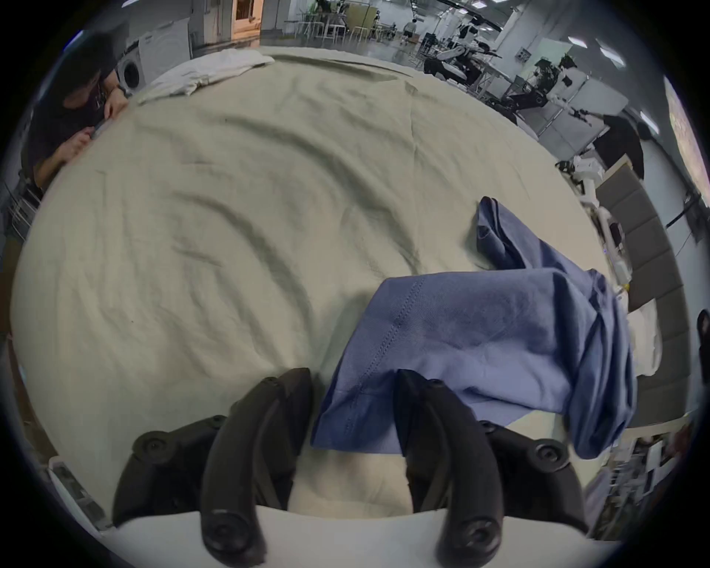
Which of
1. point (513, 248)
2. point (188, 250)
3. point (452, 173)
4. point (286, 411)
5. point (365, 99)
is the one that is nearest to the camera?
point (286, 411)

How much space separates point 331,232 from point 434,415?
112mm

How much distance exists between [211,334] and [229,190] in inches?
3.95

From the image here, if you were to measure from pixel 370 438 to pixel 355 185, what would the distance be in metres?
0.164

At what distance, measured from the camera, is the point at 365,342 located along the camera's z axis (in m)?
0.101

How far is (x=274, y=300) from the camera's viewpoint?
108mm

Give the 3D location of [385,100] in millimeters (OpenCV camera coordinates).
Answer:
(44, -266, 224)

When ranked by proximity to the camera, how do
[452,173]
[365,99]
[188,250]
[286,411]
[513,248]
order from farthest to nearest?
1. [365,99]
2. [452,173]
3. [513,248]
4. [188,250]
5. [286,411]

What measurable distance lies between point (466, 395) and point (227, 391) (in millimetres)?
142

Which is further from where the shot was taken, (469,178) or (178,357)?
(469,178)

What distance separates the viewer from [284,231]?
0.400 feet

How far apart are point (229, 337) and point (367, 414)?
8.2 cm

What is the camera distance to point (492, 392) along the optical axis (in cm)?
10.9

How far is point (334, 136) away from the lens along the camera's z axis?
0.164m

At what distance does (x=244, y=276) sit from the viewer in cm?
10.8

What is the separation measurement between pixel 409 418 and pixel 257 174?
18.0 cm

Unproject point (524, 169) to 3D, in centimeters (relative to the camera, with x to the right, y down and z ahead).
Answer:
(32.1, -21.9, 27.1)

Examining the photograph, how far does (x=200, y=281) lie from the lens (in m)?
0.101

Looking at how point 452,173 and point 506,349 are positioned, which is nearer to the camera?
point 506,349

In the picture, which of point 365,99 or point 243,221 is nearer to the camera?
point 243,221

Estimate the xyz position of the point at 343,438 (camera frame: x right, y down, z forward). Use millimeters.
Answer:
(-6, 76, 86)

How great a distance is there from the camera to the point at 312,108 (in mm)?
178

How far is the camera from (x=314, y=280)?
0.116m
